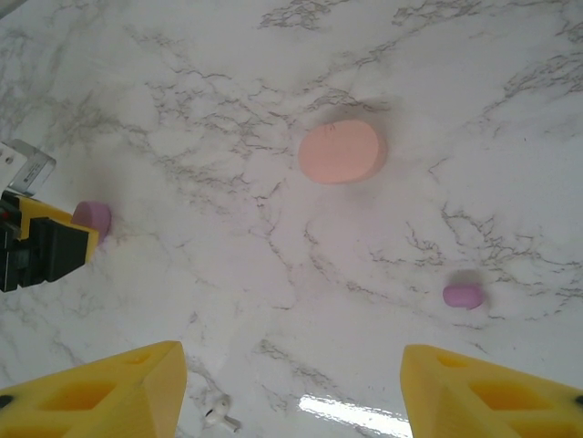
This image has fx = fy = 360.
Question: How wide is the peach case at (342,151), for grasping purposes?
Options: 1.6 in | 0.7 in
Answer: 1.6 in

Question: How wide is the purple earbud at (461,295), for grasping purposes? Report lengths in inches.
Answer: 0.5 in.

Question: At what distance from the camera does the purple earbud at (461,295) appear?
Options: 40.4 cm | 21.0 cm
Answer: 21.0 cm

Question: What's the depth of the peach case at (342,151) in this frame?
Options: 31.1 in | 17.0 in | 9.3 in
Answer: 9.3 in

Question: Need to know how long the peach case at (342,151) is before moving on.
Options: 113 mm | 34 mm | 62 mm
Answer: 62 mm

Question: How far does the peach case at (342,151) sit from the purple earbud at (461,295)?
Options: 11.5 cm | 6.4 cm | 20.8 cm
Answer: 11.5 cm

